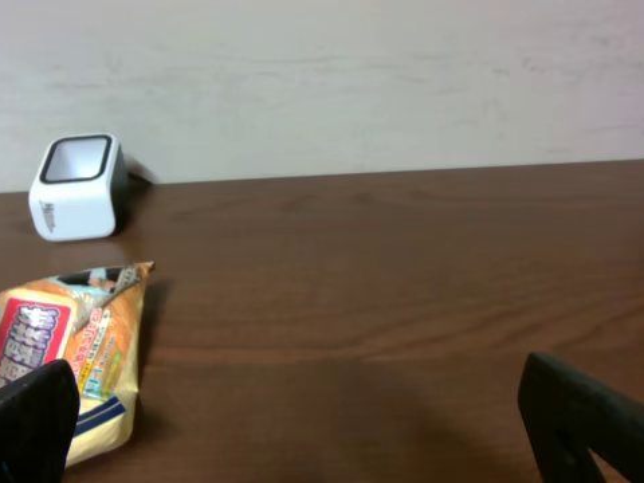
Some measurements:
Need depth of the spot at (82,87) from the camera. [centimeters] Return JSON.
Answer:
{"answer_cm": 51.5}
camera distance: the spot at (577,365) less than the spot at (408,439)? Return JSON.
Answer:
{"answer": false}
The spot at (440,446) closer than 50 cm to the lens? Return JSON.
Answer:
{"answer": true}
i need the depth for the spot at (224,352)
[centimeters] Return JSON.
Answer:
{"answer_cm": 31.9}
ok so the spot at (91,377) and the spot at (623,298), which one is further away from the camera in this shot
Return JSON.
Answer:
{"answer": "spot at (623,298)"}
